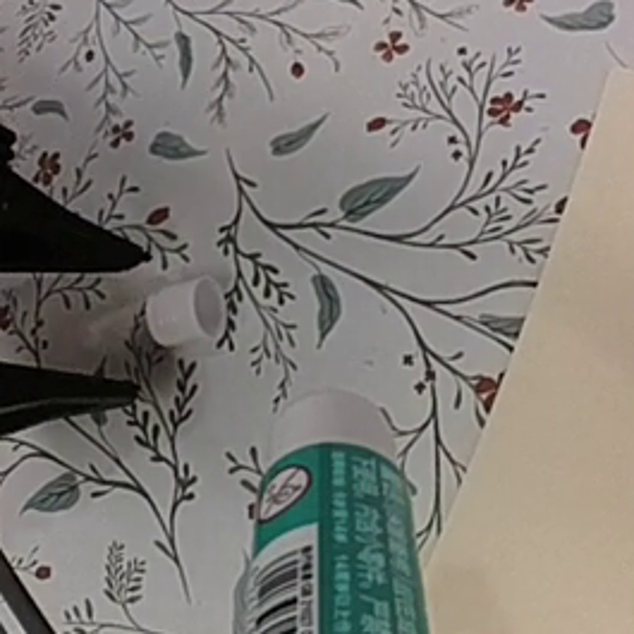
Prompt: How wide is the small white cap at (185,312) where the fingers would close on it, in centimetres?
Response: 2.9 cm, roughly.

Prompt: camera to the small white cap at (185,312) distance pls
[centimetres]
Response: Close to 28.9 cm.

